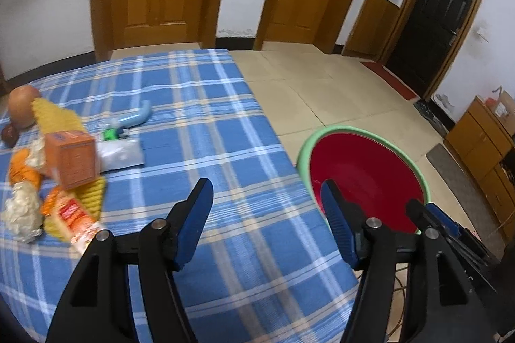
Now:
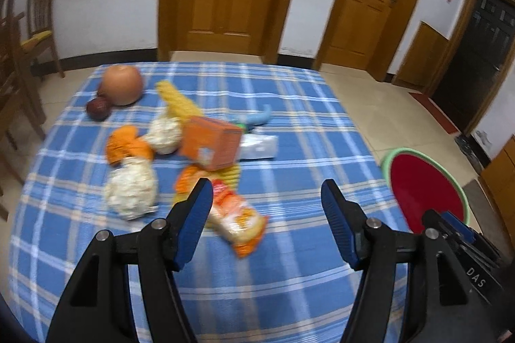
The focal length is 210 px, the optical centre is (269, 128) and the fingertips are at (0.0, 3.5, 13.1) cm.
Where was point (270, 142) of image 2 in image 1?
[130, 147]
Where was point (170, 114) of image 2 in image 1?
[42, 132]
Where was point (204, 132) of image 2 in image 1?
[49, 151]
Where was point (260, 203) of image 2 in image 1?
[126, 220]
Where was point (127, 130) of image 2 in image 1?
[23, 154]
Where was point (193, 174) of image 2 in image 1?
[56, 195]
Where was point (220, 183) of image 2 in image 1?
[74, 203]
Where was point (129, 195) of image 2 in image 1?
[12, 222]
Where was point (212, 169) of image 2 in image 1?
[66, 189]
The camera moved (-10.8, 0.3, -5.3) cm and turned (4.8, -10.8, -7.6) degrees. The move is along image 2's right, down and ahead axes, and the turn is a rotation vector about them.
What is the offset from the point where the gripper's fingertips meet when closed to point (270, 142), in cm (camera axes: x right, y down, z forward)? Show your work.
In image 1: (130, 147)
Lens distortion: too large to triangulate
Estimated depth ≈ 25.3 cm
Right of the camera = (x - centre x) * depth / focal length = (270 - 269) * 25.3 / 210 = 0.1 cm
Down from the camera = (y - centre y) * depth / focal length = (142 - 128) * 25.3 / 210 = 1.7 cm
Offset = (right, down, depth) - fingertips = (0.1, 1.7, 25.3) - (0.0, 3.5, 13.1) = (0.1, -1.8, 12.2) cm
Would closing now pinch that exact spot? no
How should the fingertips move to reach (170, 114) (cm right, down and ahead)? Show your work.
In image 1: (42, 132)
Lens distortion: too large to triangulate
Estimated depth ≈ 22.5 cm
Right of the camera ≈ -11.5 cm
Down from the camera ≈ -1.7 cm
Offset = (right, down, depth) - fingertips = (-11.5, -1.7, 22.5) - (0.0, 3.5, 13.1) = (-11.5, -5.2, 9.4) cm
Would closing now pinch that exact spot? no
